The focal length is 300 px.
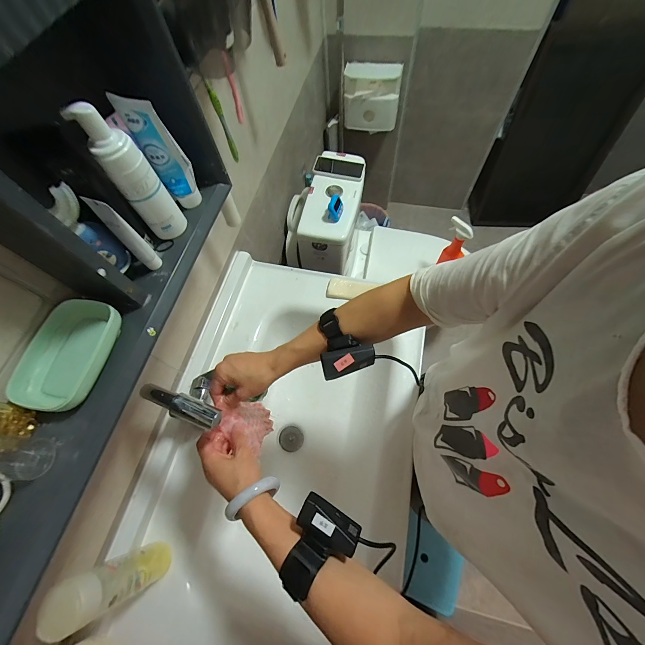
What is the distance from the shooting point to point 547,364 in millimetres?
265

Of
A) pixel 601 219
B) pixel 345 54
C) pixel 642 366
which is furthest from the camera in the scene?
pixel 345 54

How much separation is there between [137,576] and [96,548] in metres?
0.078

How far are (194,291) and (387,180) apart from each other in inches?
57.04

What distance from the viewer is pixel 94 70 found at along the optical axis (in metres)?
0.319

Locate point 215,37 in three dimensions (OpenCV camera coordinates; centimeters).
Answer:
(-14.6, -38.9, 40.9)

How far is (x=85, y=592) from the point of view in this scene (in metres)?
0.381

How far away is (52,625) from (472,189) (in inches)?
89.63

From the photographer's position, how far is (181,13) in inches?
14.45

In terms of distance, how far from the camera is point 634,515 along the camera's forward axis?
0.594 ft

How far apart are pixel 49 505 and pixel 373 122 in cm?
157.6

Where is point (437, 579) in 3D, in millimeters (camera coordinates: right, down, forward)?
(330, 740, 861)

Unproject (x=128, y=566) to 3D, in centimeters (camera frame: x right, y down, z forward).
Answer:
(-29.4, 37.0, 45.4)

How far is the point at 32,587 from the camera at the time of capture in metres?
0.284

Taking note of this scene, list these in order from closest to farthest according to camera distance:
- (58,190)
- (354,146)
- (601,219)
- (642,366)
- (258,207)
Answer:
(642,366), (601,219), (58,190), (258,207), (354,146)

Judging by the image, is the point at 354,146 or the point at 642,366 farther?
the point at 354,146

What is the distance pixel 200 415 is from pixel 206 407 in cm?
1.2

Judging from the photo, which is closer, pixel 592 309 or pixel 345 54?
pixel 592 309

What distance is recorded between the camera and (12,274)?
0.314 m

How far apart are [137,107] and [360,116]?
1257mm

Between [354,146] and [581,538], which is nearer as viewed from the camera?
[581,538]

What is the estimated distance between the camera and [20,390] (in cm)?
32.5

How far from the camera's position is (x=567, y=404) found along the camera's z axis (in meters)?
0.231
